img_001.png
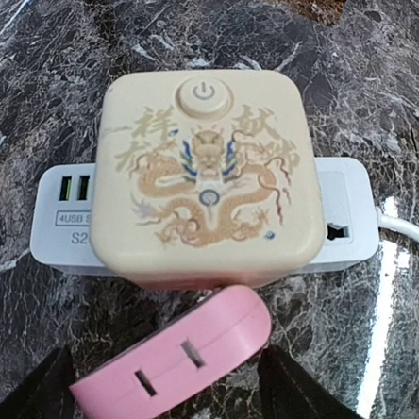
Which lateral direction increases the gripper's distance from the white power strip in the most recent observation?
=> Right.
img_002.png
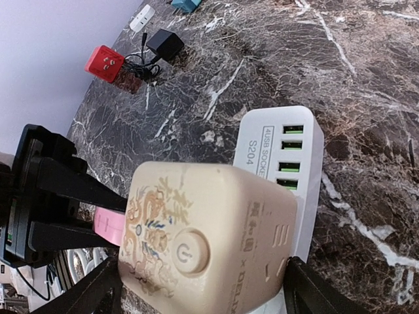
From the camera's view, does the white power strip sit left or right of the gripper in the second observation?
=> Right.
